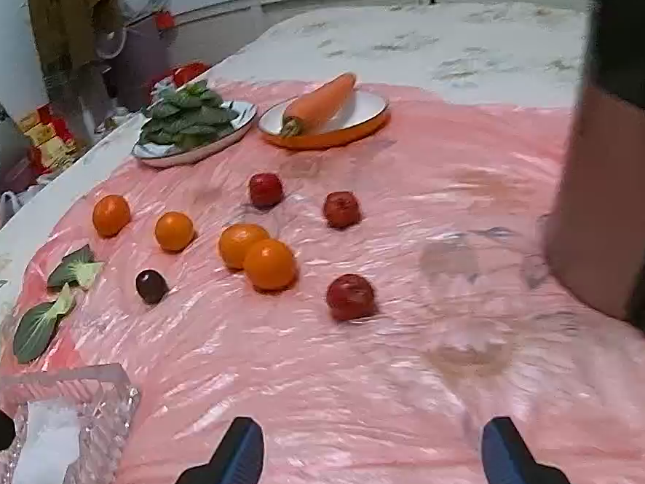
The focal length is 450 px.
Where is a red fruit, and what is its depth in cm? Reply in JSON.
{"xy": [350, 297], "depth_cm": 29.1}
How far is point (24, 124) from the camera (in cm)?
135.4
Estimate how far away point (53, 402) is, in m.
0.272
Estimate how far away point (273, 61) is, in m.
0.847
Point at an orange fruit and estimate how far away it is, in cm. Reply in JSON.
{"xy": [237, 237], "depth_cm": 35.0}
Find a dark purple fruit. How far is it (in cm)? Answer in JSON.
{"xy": [152, 287], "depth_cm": 33.5}
